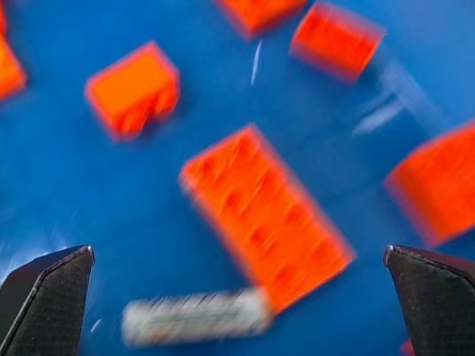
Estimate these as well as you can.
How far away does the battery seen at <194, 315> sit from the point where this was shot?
0.141 meters

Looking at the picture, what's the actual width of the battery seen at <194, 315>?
0.016 meters

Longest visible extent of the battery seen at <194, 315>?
0.051 meters

